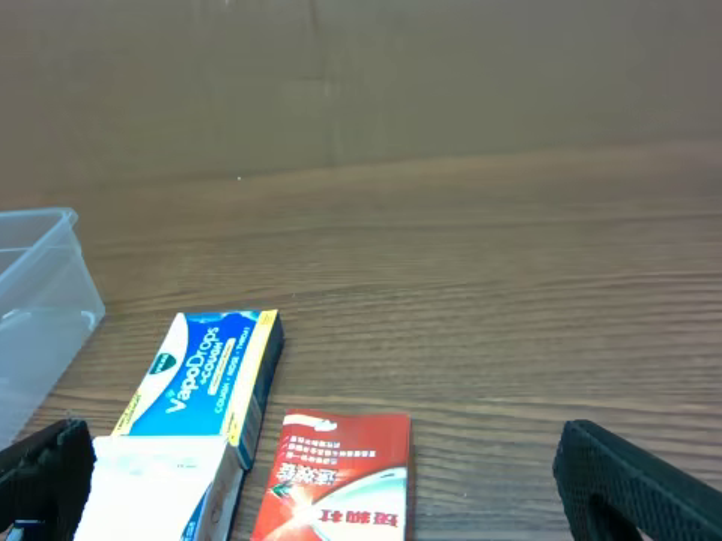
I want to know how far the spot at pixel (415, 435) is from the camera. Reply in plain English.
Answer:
The camera depth at the spot at pixel (415, 435) is 292 mm.
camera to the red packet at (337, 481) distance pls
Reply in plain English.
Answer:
The distance between the camera and the red packet at (337, 481) comes out to 235 mm.
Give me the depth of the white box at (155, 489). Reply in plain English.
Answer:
The distance between the camera and the white box at (155, 489) comes out to 234 mm.
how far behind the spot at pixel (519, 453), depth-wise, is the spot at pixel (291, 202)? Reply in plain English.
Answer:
The difference in camera distance, the spot at pixel (291, 202) minus the spot at pixel (519, 453), is 281 mm.
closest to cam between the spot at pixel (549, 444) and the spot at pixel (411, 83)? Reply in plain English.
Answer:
Between the spot at pixel (549, 444) and the spot at pixel (411, 83), the one more in the foreground is the spot at pixel (549, 444).
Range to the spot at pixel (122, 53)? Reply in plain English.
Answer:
The depth of the spot at pixel (122, 53) is 573 mm.
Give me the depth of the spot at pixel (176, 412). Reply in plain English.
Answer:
The spot at pixel (176, 412) lies at roughly 281 mm from the camera.
